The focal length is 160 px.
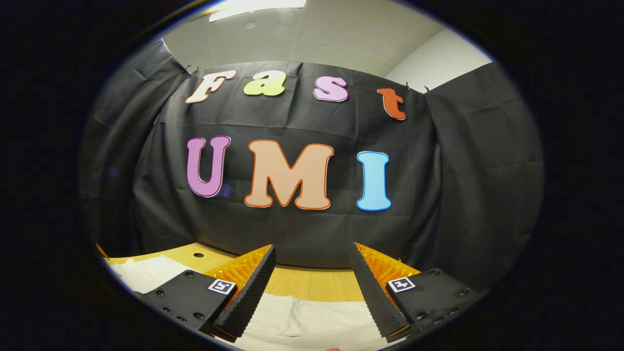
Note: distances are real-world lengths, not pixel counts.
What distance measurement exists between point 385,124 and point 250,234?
0.923 m

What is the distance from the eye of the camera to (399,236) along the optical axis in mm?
648

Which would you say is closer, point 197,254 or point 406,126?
point 197,254

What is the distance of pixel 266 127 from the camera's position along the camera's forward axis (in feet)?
2.093

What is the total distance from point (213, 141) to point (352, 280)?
91.8 cm

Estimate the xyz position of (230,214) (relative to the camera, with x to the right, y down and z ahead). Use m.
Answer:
(-0.356, 0.172, 0.596)

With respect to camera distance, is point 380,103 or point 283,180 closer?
point 283,180

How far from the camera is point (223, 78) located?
0.655m

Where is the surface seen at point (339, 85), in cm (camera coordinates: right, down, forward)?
(16.1, -63.1, 75.7)

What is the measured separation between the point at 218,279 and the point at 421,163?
0.974m

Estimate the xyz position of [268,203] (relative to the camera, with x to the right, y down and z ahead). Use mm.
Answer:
(-174, 110, 601)

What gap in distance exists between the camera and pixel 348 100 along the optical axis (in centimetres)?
74.0

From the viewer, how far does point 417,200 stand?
69.0cm

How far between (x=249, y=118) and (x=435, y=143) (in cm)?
115.1

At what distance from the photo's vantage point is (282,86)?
69.2 centimetres

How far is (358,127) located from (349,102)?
18.9 centimetres

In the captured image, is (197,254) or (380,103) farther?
(380,103)

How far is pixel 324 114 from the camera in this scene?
0.693 m

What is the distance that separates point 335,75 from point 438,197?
1.067m

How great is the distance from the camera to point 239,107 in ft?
2.097

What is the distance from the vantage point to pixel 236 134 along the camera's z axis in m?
0.616
